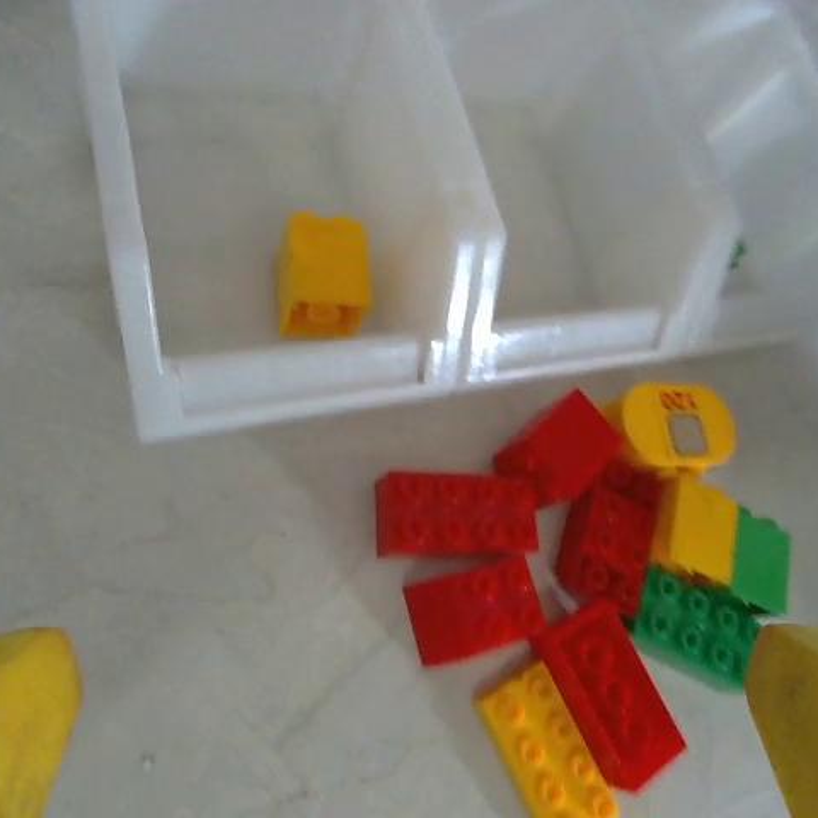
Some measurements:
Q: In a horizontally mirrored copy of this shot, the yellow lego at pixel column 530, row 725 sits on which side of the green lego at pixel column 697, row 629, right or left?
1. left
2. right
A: 2
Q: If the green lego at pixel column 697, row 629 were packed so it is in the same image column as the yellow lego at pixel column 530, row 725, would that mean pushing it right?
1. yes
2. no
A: 2
